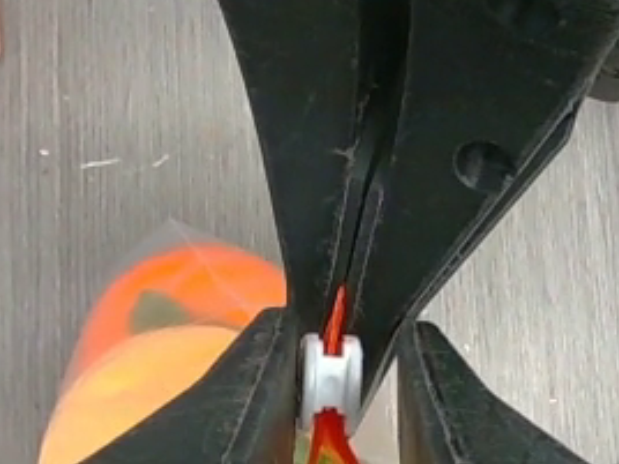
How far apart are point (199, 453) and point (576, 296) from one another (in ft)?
1.109

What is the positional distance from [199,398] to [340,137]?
0.137ft

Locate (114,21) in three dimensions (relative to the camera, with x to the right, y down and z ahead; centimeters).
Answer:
(-8.9, -9.6, 41.8)

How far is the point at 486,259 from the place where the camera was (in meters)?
0.403

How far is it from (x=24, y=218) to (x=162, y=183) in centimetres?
6.1

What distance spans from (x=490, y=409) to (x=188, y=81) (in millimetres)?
333

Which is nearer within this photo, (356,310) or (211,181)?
(356,310)

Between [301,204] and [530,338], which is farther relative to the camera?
[530,338]

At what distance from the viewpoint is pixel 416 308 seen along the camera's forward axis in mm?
146

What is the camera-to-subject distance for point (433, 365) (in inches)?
4.58

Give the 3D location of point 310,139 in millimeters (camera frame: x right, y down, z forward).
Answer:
(0, -13, 129)

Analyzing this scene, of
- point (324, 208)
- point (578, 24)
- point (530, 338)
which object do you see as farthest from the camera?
point (530, 338)

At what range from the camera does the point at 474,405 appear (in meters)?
0.102

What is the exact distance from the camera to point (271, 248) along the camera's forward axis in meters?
0.401

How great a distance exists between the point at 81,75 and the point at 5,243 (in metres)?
0.082

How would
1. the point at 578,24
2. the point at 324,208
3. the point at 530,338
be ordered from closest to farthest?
1. the point at 578,24
2. the point at 324,208
3. the point at 530,338

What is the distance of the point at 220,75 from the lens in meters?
0.415

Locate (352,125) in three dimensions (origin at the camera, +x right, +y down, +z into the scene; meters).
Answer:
(0.006, -0.014, 0.124)

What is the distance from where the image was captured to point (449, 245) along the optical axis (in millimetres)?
132

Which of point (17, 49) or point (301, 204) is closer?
point (301, 204)

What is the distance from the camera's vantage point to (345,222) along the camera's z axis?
138 millimetres

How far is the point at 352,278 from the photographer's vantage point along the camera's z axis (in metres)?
0.145

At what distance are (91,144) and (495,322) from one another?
196 millimetres
